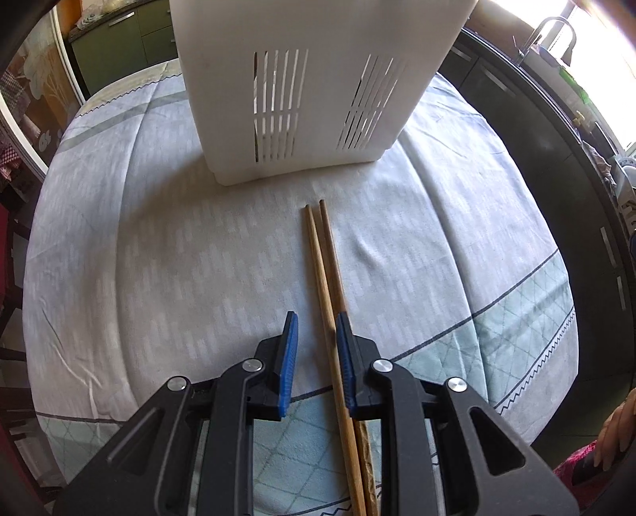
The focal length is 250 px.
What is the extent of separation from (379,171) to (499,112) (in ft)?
2.372

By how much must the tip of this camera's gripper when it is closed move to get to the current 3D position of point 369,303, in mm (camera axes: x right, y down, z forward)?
(32, -9, 12)

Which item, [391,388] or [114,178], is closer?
[391,388]

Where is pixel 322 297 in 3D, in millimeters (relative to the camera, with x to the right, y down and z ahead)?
(3, 21, 138)

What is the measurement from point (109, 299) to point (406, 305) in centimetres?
19.4

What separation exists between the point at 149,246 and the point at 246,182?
7.9cm

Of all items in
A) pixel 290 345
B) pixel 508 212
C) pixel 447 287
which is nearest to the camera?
pixel 290 345

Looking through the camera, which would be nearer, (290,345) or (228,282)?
(290,345)

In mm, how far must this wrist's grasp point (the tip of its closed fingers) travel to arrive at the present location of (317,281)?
25

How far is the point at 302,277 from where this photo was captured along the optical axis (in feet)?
0.465

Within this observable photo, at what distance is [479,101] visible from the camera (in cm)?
52.7

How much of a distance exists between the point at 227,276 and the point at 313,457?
0.119 meters

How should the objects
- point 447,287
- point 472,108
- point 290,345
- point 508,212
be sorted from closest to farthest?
point 290,345
point 447,287
point 508,212
point 472,108

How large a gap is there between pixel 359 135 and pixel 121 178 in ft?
0.615

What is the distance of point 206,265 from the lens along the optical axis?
135 millimetres

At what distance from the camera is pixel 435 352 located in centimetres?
13.8

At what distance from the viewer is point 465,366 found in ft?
0.452

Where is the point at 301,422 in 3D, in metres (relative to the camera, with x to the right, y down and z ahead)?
(-0.008, 0.090, 0.113)

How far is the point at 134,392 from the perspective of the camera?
0.100 metres

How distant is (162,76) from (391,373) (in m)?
0.370

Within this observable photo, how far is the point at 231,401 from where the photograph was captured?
0.060 metres

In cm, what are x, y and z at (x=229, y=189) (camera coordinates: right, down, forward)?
(-5.8, -4.7, 15.3)

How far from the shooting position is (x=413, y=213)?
0.171 m

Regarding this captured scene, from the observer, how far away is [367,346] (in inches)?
3.68

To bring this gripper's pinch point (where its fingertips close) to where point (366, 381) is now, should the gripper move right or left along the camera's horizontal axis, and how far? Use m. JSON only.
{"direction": "right", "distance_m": 0.017}

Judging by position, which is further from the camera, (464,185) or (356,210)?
(464,185)

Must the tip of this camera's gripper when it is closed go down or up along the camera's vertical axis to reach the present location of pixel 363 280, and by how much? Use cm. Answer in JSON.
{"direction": "up", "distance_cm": 2.2}
